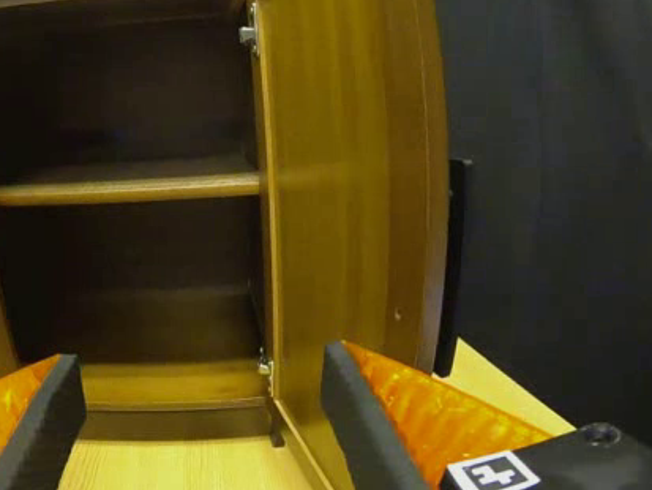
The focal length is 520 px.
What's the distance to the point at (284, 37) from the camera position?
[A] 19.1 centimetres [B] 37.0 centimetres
[B] 37.0 centimetres
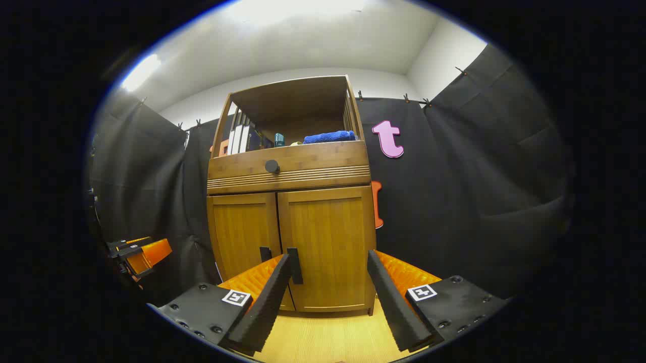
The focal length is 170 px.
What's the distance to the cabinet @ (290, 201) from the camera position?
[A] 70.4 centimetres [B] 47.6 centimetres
[B] 47.6 centimetres
